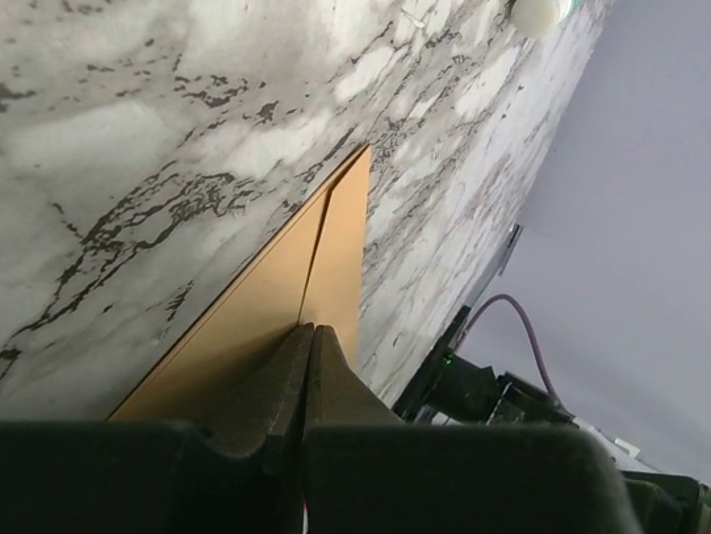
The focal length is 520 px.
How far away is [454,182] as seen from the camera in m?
0.250

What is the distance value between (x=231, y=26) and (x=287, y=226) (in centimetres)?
4.9

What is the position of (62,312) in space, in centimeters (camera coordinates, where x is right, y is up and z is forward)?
(-3.9, -0.6, 6.6)

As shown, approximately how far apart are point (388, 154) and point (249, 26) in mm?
81

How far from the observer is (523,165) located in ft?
1.589

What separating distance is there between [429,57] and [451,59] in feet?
0.069

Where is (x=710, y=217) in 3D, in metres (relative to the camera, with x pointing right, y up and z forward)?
(0.432, 0.060, 0.640)

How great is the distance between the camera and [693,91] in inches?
22.96

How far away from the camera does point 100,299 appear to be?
2.82 inches

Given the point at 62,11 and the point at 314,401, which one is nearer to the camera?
the point at 62,11

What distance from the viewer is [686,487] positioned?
15.9 cm

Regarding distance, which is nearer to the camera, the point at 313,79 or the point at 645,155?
the point at 313,79

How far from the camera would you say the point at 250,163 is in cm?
9.0

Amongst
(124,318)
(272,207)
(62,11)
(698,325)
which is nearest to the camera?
(62,11)

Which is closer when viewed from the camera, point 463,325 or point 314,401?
point 314,401

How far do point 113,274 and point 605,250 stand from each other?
2.466 feet

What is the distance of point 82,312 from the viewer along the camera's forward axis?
0.070 m

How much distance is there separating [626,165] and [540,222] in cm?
13.4

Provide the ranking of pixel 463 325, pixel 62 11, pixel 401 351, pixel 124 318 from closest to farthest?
1. pixel 62 11
2. pixel 124 318
3. pixel 401 351
4. pixel 463 325

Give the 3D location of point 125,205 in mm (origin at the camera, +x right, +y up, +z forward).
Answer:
(-31, 8, 68)

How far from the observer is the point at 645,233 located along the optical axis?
2.245 feet

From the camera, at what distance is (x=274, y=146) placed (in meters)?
0.094

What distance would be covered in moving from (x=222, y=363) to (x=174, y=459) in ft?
0.276
